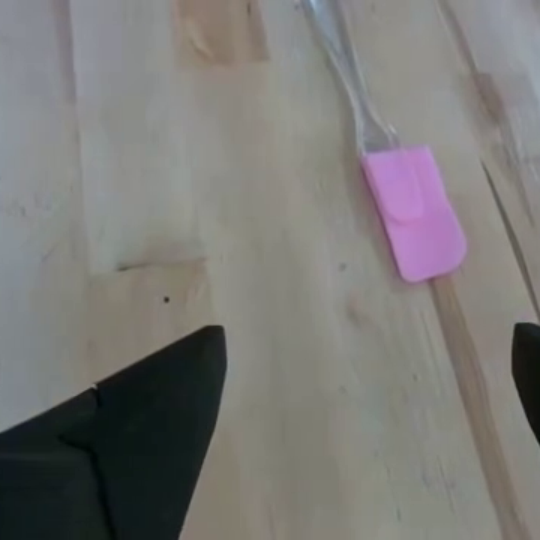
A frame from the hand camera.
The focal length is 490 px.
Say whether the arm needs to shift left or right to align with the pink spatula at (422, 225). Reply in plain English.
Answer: Compared with the jaws, the pink spatula at (422, 225) is off to the right.
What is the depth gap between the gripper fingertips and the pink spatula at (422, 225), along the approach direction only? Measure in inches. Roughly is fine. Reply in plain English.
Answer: Looking down the gripper's axis, the fingertips are behind the pink spatula at (422, 225) by 4 inches.
